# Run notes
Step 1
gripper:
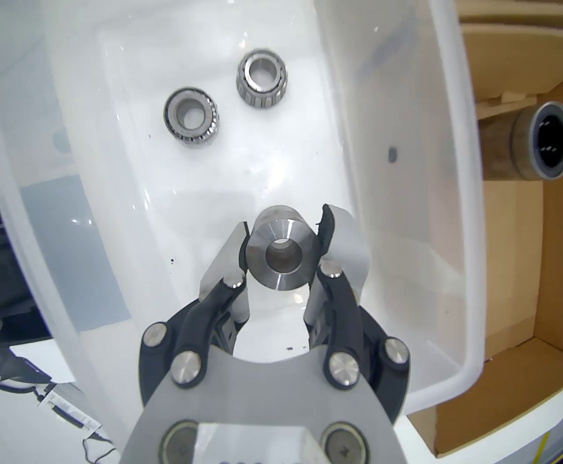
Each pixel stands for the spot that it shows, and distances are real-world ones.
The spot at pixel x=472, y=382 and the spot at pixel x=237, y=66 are twenty-six centimetres apart.
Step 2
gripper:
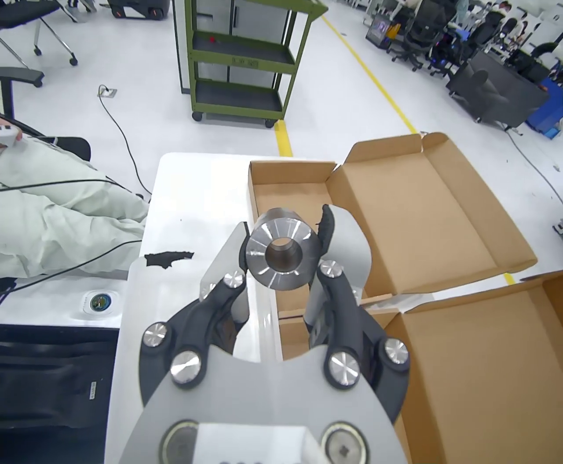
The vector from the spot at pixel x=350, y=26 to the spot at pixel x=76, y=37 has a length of three hundred eighty-one centimetres.
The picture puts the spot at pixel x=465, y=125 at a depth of two hundred twenty-seven centimetres.
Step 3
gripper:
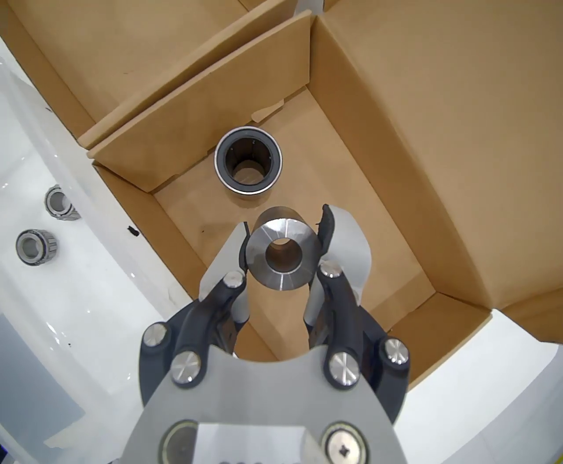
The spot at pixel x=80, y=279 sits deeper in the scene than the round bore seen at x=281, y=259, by ten centimetres.
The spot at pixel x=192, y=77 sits sixteen centimetres from the camera.
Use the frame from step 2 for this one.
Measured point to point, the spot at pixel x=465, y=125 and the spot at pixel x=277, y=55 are two hundred forty-two centimetres apart.
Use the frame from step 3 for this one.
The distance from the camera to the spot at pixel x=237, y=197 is twenty-two centimetres.
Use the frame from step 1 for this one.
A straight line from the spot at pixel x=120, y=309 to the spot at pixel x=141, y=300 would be two centimetres long.
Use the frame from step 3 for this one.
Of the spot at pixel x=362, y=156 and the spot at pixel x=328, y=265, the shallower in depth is the spot at pixel x=328, y=265.
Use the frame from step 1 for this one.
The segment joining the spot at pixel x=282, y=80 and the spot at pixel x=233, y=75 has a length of four centimetres.
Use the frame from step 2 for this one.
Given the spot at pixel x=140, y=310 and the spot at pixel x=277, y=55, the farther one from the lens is the spot at pixel x=277, y=55.
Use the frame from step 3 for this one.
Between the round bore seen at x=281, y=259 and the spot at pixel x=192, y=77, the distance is fifteen centimetres.
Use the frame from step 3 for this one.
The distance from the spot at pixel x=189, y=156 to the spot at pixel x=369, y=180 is nineteen centimetres.
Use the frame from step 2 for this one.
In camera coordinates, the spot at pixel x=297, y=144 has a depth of one hundred fifty centimetres.
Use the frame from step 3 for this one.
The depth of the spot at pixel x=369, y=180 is twenty-three centimetres.
